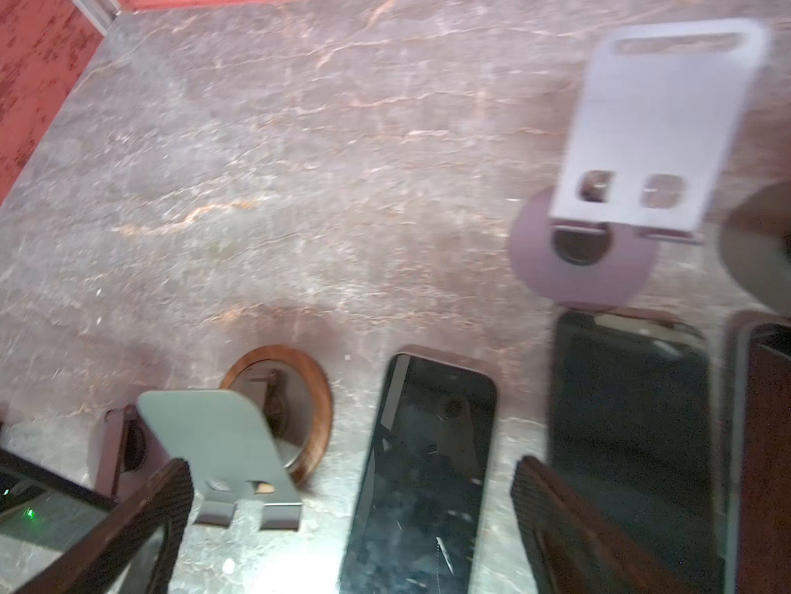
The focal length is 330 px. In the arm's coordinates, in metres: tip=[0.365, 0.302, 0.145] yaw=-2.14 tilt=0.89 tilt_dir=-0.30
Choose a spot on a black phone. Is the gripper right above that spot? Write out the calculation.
Black phone: pixel (433, 464)
Going straight down, the gripper lands at: (406, 453)
Error right in the picture: about 0.015 m
Error up in the picture: about -0.006 m
Picture right, in the arm's axes = (cos(yaw), sin(yaw)) = (cos(-2.14), sin(-2.14)) = (-0.539, -0.842)
Picture up, in the arm's axes = (-sin(yaw), cos(yaw)) = (0.842, -0.539)
Move = error right * picture right + error up * picture up = 0.015 * (-0.539, -0.842) + (-0.006) * (0.842, -0.539) = (-0.013, -0.009) m
New position = tip + move = (0.365, 0.302) + (-0.013, -0.009) = (0.352, 0.293) m
Distance to move = sqrt((-0.013)^2 + (-0.009)^2) = 0.016 m
Lined up (within 0.02 m)? 0.016 < 0.02, so yes
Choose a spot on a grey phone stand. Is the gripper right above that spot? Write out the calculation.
Grey phone stand: pixel (218, 446)
Going straight down, the gripper lands at: (406, 453)
Error right in the picture: about -0.090 m
Error up in the picture: about 0.005 m
Picture right, in the arm's axes = (cos(yaw), sin(yaw)) = (cos(-2.14), sin(-2.14)) = (-0.539, -0.842)
Picture up, in the arm's axes = (-sin(yaw), cos(yaw)) = (0.842, -0.539)
Move = error right * picture right + error up * picture up = -0.090 * (-0.539, -0.842) + 0.005 * (0.842, -0.539) = (0.053, 0.073) m
New position = tip + move = (0.365, 0.302) + (0.053, 0.073) = (0.418, 0.375) m
Distance to move = sqrt(0.053^2 + 0.073^2) = 0.090 m
Lined up (within 0.02 m)? 0.090 >= 0.02, so no
